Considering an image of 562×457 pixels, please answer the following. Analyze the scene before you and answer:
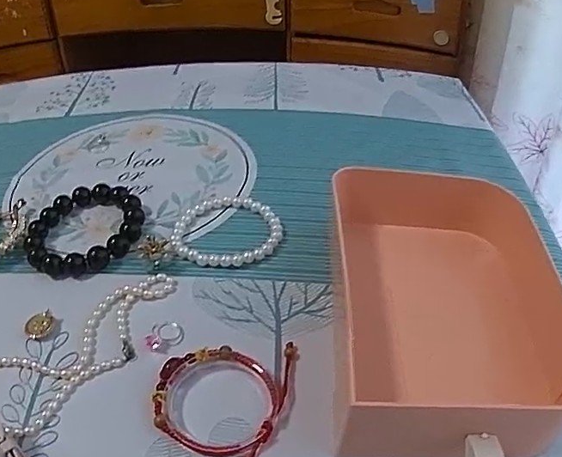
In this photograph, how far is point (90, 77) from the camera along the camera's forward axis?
22.98 inches

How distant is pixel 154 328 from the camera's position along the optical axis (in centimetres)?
28.7

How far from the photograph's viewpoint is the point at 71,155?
1.454 feet

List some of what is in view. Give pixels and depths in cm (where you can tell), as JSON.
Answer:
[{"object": "gold pendant", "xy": [40, 325], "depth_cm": 28.3}, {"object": "pearl necklace", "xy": [69, 374]}, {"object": "small pink ring", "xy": [165, 336]}, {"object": "black bead bracelet", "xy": [88, 231]}, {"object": "white pearl bracelet", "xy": [229, 233]}, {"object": "red cord bracelet", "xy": [216, 399]}]

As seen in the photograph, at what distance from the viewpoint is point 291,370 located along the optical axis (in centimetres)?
27.1

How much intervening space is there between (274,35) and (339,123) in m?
0.629

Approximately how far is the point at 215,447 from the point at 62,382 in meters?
0.096

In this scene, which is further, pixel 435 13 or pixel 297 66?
pixel 435 13

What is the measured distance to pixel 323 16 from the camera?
99.4 cm

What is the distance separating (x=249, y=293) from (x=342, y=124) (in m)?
0.232

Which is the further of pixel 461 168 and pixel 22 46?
pixel 22 46

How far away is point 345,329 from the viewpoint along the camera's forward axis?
0.238 meters

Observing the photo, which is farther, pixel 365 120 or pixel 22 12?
pixel 22 12

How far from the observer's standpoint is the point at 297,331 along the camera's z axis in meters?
0.292

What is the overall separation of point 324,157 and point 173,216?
0.458 feet

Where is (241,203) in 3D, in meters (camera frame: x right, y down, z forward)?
(-0.027, -0.018, 0.377)

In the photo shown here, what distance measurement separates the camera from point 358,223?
36.0cm

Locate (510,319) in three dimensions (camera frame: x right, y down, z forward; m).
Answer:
(0.145, 0.048, 0.304)
